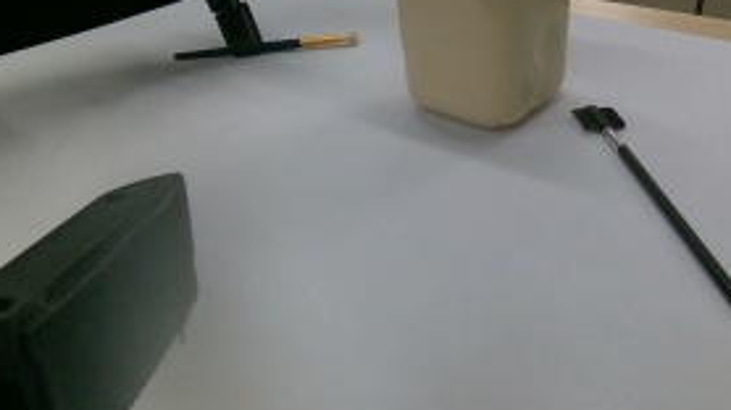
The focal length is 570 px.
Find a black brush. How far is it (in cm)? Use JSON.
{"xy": [663, 201], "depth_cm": 26.9}
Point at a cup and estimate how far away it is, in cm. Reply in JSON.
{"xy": [482, 9], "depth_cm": 29.9}
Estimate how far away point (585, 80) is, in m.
0.391
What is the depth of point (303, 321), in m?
0.232
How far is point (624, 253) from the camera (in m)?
0.248
